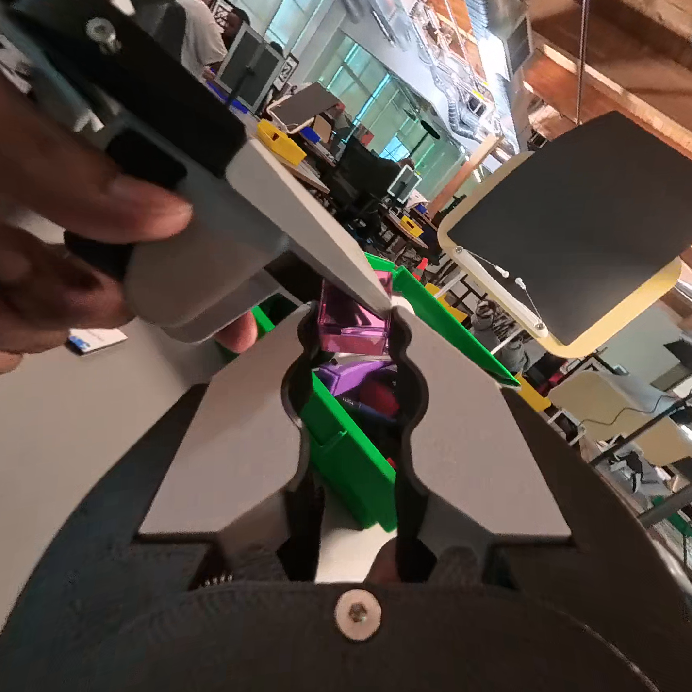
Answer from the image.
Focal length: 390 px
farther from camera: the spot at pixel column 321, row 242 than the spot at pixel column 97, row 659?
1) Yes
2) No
1
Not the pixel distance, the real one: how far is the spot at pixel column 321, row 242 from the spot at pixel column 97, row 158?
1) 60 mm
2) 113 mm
1
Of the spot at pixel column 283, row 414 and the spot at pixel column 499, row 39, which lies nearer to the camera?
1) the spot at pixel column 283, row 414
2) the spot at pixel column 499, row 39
1
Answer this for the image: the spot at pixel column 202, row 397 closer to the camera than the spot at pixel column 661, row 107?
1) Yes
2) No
1
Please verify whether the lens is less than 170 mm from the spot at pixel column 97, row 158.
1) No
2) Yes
2
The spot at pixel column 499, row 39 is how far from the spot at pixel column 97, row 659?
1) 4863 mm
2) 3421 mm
1
